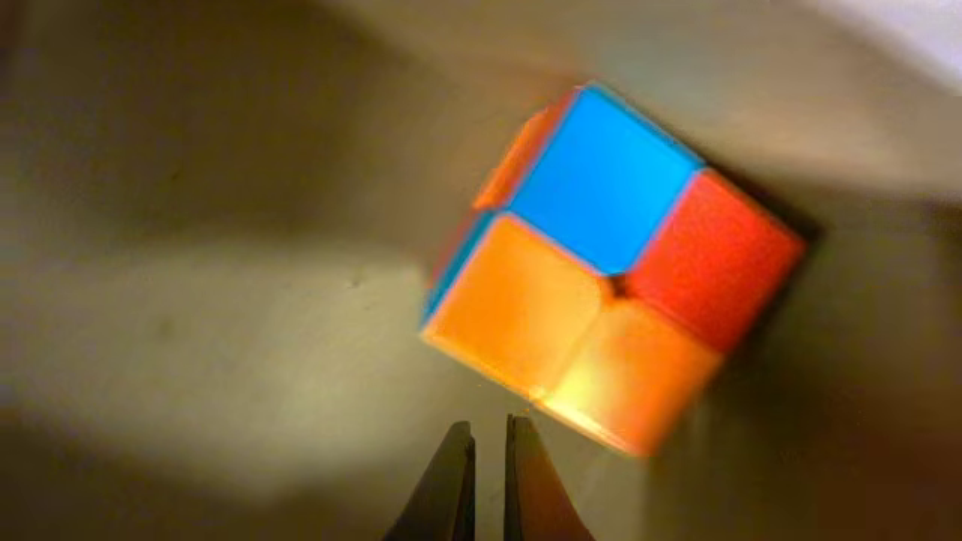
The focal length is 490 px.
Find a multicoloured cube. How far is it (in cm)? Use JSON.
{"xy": [606, 209], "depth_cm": 8.3}
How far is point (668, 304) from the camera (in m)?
0.086
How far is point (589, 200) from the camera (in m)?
0.083
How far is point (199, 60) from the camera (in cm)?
12.1
